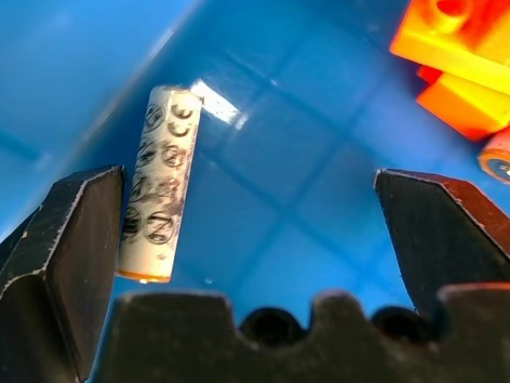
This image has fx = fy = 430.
The estimated length of the batteries is 5 cm.
The picture puts the batteries at a depth of 10 cm.
